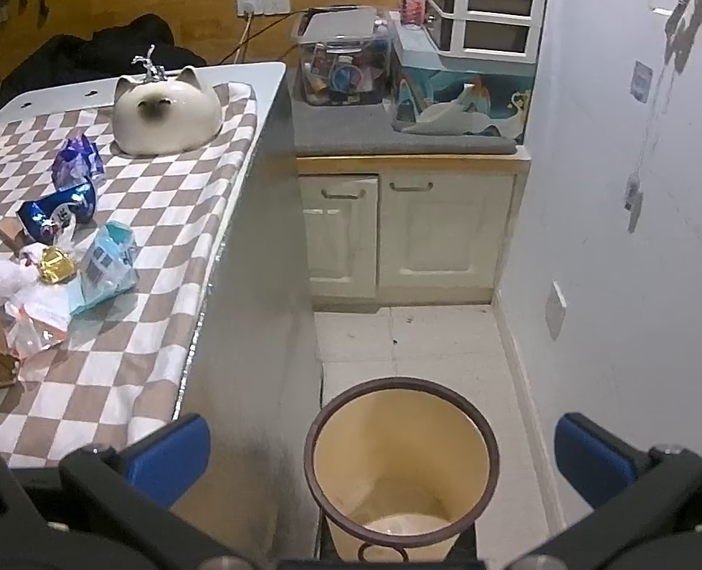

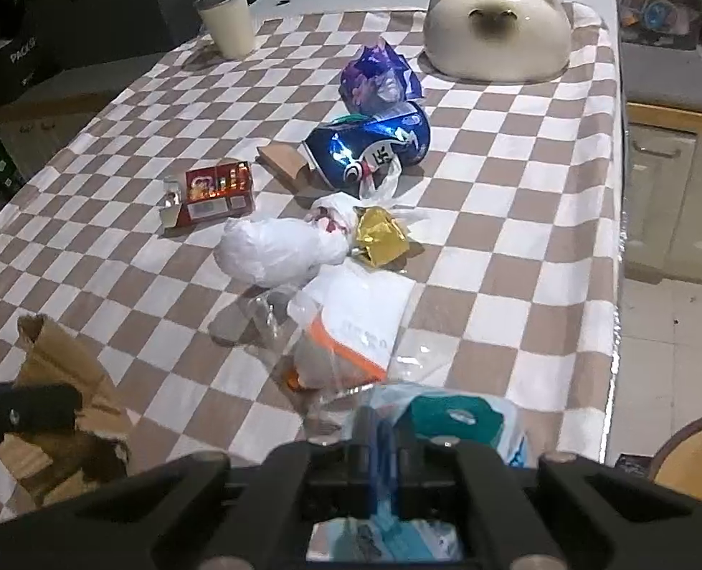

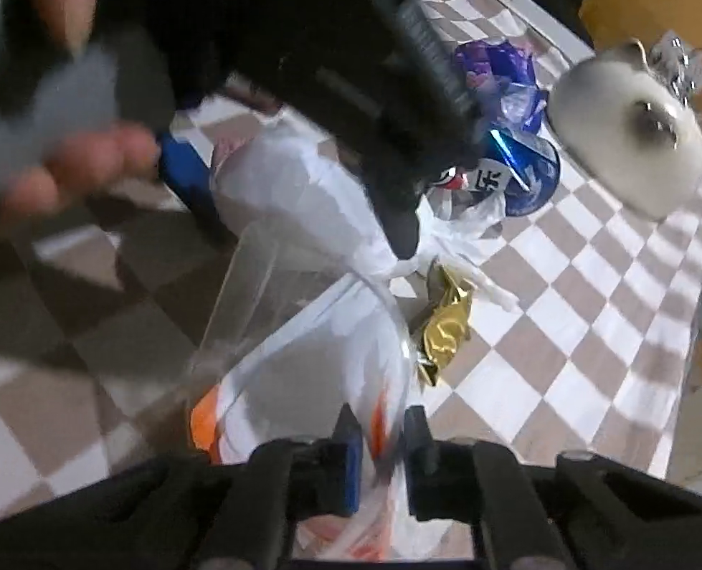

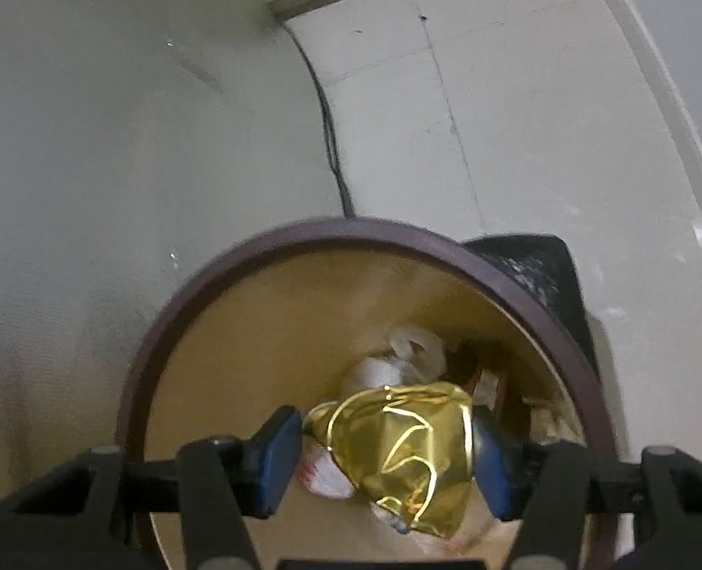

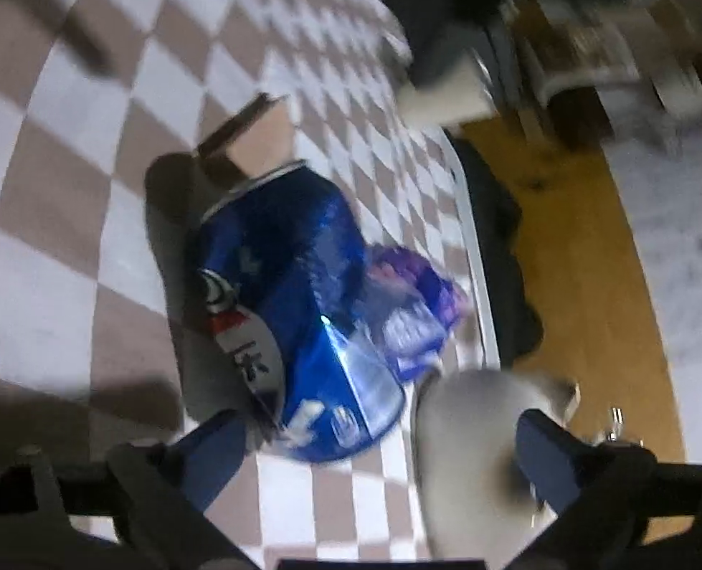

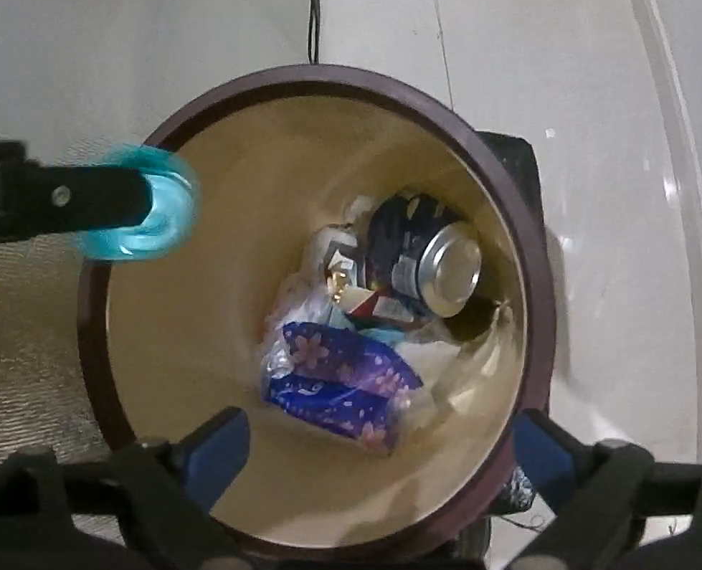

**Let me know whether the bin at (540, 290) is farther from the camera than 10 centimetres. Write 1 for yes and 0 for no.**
1

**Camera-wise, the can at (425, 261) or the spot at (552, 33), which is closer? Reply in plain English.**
The can at (425, 261) is in front.

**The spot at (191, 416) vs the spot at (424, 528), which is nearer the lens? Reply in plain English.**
The spot at (424, 528) is closest.

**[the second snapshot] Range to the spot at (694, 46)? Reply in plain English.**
The spot at (694, 46) sits about 94.8 centimetres away.

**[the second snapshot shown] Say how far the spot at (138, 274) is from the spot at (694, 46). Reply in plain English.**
Estimated: 121.7 centimetres.

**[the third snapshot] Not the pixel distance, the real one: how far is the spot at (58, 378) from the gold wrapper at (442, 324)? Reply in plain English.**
Just about 16.6 centimetres.

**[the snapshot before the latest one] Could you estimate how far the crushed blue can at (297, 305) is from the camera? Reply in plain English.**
Roughly 17.5 centimetres from the viewpoint.

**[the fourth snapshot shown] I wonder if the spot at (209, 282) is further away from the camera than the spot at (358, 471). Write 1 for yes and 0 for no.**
1

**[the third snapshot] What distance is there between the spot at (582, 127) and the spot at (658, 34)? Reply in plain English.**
Roughly 103.3 centimetres.

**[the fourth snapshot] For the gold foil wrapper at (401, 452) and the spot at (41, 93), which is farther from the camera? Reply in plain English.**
Farther: the spot at (41, 93)

